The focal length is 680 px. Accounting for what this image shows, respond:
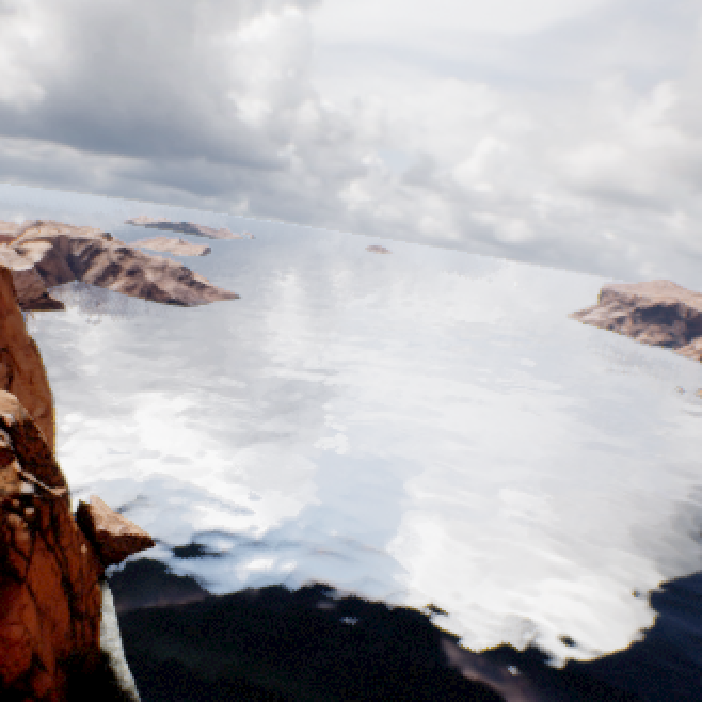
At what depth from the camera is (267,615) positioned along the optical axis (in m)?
44.3

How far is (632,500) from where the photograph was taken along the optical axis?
80.4 m

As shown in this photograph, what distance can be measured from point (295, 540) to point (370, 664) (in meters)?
15.1

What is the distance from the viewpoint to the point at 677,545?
70.5m

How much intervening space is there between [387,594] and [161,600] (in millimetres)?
16951

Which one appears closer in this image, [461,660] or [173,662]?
[173,662]

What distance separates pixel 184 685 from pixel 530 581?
31639 mm

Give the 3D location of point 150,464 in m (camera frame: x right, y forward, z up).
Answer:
(-19.81, 63.84, -11.37)

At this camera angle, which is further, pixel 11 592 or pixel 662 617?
pixel 662 617

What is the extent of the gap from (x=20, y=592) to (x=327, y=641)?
2353cm

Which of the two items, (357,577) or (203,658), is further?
(357,577)

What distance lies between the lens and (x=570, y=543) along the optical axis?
65889 mm

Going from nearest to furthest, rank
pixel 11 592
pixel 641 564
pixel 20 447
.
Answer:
pixel 11 592, pixel 20 447, pixel 641 564

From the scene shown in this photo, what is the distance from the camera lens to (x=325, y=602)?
47.3 metres

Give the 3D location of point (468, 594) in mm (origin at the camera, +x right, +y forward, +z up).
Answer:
(8731, 52785, -19109)

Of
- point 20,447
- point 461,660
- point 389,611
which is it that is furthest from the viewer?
point 389,611

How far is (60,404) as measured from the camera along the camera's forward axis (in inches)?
2935

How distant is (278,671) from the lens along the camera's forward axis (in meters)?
39.2

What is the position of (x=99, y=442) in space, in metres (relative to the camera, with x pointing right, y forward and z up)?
(-25.95, 66.27, -9.68)

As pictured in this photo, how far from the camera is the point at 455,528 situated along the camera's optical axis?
2515 inches

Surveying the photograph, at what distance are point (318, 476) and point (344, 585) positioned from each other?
65.0 ft

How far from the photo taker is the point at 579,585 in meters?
58.0

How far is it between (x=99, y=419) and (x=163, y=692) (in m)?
42.8
